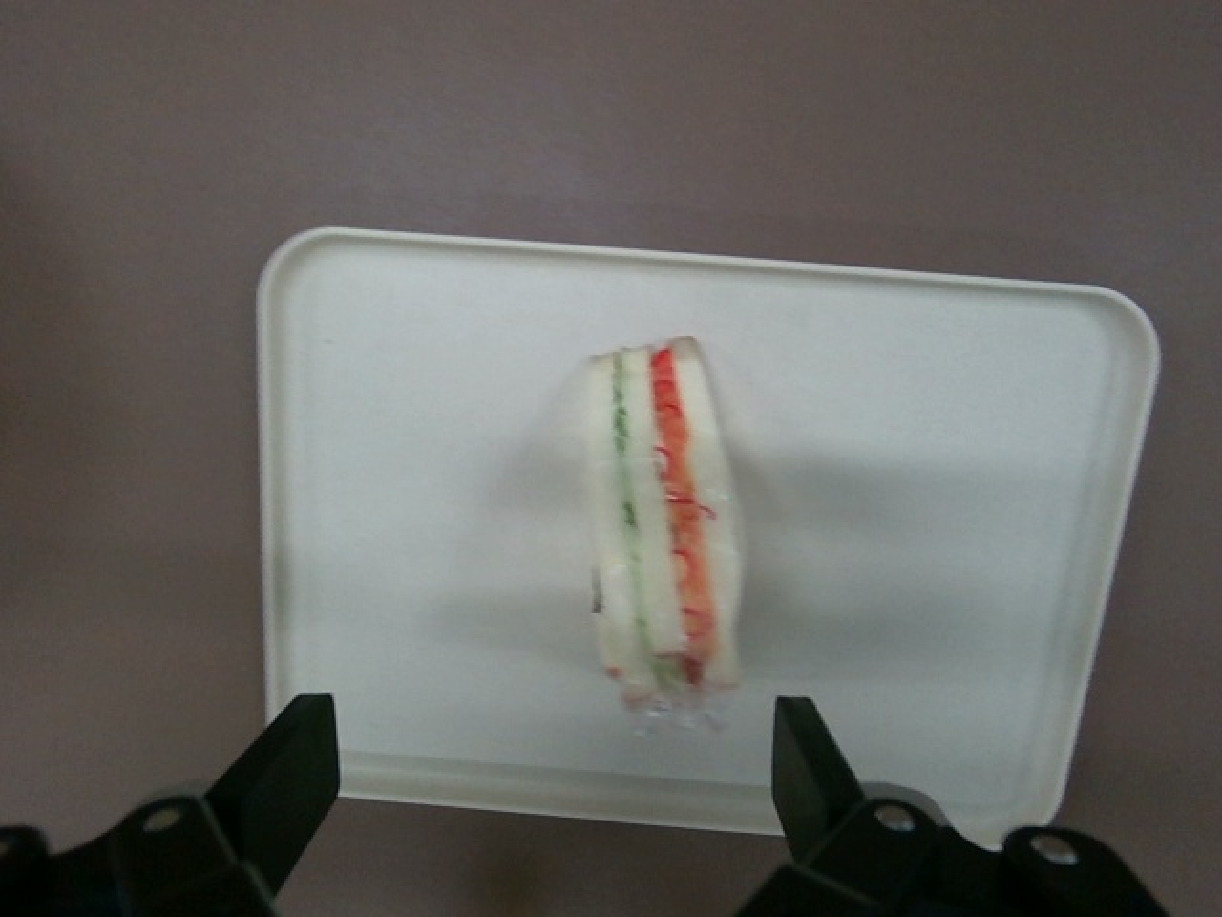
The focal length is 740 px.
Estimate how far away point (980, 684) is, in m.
0.351
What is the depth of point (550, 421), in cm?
33.2
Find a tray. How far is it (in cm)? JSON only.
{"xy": [382, 383], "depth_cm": 33.1}
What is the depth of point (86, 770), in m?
0.377
